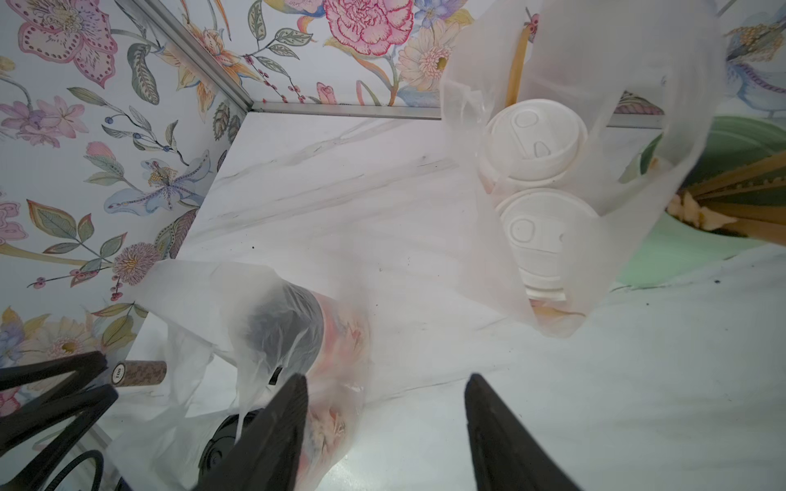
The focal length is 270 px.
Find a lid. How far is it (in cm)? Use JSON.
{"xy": [536, 134], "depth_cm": 23.6}
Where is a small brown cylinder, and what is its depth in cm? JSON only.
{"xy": [132, 372], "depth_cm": 47.7}
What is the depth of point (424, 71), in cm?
48.8
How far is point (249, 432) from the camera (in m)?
0.069
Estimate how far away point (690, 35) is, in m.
0.130
